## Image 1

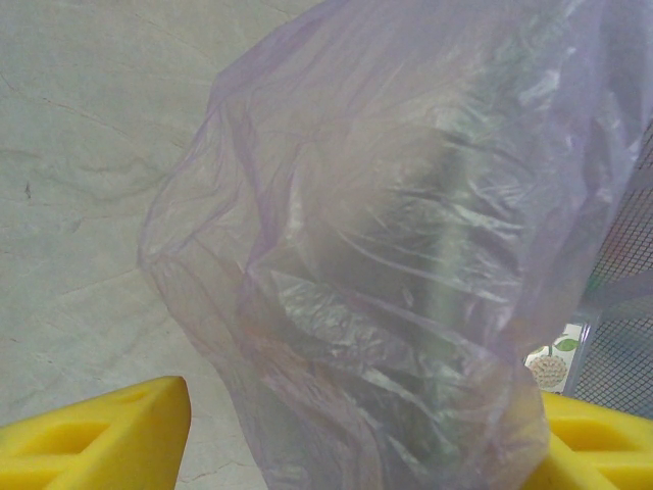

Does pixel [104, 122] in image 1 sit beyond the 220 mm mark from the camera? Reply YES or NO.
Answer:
YES
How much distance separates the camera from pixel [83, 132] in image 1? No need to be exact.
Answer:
Depth: 321 mm.
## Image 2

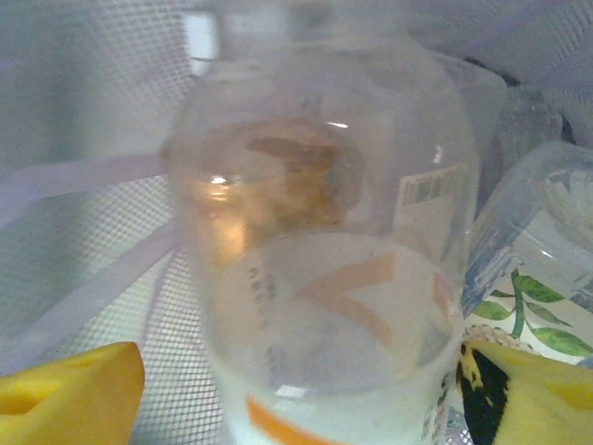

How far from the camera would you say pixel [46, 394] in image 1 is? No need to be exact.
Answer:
Its depth is about 269 mm.
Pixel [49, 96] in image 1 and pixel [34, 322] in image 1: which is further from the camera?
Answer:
That would be pixel [49, 96] in image 1.
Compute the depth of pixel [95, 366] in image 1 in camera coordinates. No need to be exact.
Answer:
I'd say 283 mm.
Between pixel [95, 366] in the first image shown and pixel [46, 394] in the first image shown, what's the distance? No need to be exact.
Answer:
Straight line: 33 mm.
